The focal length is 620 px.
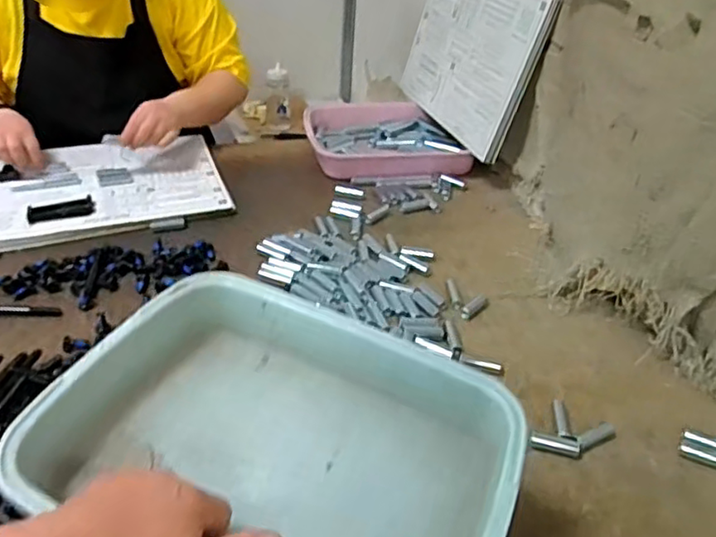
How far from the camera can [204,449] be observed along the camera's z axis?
496 millimetres

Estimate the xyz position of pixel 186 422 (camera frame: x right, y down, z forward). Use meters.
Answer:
(-0.138, 0.123, 0.513)

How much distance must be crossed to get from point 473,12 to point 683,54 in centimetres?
54.6

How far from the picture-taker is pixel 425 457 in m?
0.488

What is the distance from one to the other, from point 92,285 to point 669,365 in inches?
29.33

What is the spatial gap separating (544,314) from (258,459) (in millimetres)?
487

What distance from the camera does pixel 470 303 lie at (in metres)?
0.839

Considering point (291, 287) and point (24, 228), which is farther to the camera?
point (24, 228)

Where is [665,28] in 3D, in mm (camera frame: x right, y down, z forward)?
(350, -273, 681)

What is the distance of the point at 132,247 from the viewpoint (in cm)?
90.4

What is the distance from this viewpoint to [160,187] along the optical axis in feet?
3.426

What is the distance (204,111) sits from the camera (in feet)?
3.748

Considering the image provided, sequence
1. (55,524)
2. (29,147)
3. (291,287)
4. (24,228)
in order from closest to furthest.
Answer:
1. (55,524)
2. (291,287)
3. (24,228)
4. (29,147)

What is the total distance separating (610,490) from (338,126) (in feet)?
2.915

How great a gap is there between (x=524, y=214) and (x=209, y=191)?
1.759ft

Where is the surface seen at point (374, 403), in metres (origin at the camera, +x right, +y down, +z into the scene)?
(0.014, 0.113, 0.530)

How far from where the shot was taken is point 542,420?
689mm

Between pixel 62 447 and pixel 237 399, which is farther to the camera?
pixel 237 399

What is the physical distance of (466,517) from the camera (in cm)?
44.3

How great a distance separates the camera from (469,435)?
49.5 centimetres

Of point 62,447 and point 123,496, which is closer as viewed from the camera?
point 123,496

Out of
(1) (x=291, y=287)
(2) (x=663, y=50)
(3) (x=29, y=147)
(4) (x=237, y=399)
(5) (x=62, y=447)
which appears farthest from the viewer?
(3) (x=29, y=147)

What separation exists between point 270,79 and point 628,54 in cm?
132.0
